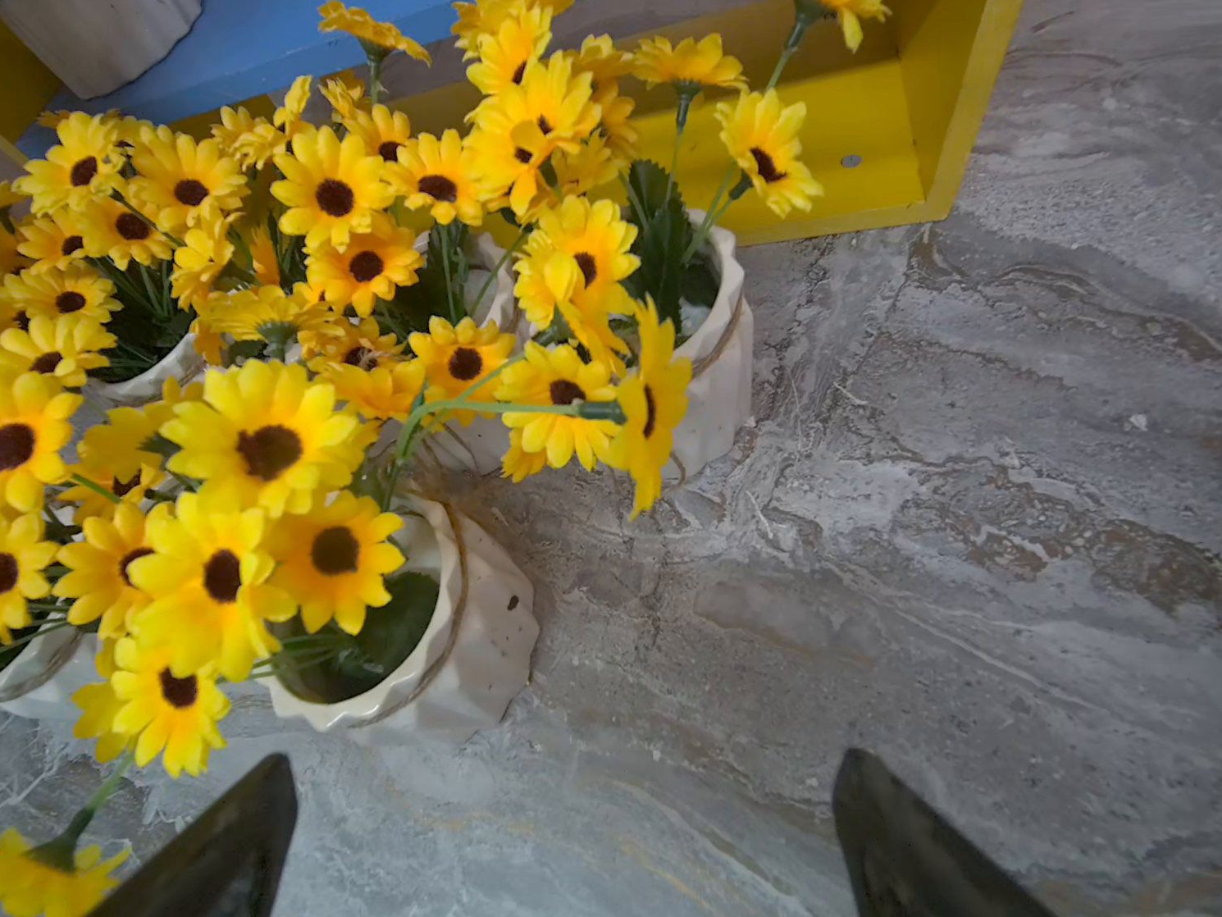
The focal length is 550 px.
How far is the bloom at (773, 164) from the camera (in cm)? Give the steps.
Real size: about 3.7 cm
Opposite edges: (756, 94), (786, 213)
Apparent size = sqrt((786 - 756)^2 + (213 - 94)^2) = 123 px
Depth = focal length * real size / apparent size = 550 * 3.7 / 123 = 16.5 cm
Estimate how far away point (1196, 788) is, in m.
0.17
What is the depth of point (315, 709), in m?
0.18
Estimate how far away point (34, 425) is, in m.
0.14
